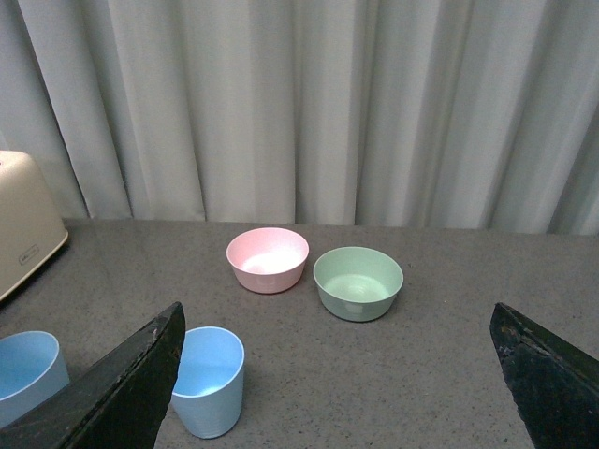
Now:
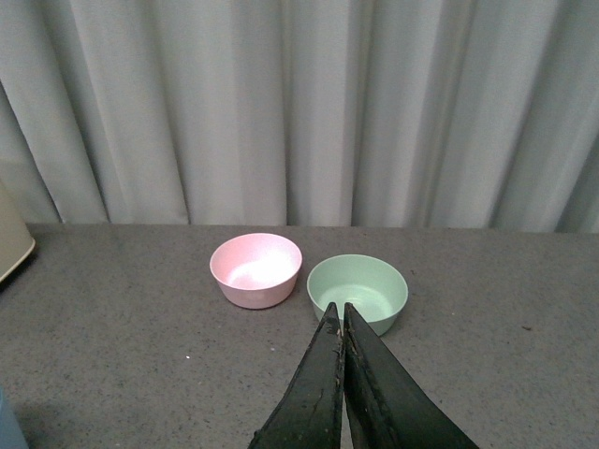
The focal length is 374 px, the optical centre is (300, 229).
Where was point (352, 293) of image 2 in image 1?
[353, 282]
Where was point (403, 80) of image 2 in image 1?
[403, 92]
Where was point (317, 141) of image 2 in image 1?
[324, 146]
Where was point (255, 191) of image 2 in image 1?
[266, 191]
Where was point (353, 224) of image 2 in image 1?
[356, 224]
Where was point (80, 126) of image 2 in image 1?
[112, 130]
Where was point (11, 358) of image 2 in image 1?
[52, 329]
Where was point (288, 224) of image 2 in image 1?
[296, 222]
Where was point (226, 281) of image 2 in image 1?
[241, 267]
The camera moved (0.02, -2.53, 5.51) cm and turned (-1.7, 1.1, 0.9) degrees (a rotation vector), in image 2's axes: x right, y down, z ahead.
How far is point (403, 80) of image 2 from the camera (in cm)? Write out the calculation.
In image 1: (403, 92)
Lens distortion: small
Corrected for the turn = (403, 92) rotated by (1.7, -1.1, -0.9) degrees = (394, 78)
Disparity in x = 394 - 403 = -9 px, too small to triangulate
Depth by eye ~ 53.6 cm
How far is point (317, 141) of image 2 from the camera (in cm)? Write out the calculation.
In image 1: (324, 146)
Lens distortion: small
Corrected for the turn = (324, 146) rotated by (1.7, -1.1, -0.9) degrees = (316, 134)
Disparity in y = 134 - 141 = -7 px, too small to triangulate
Depth by eye ~ 57.5 cm
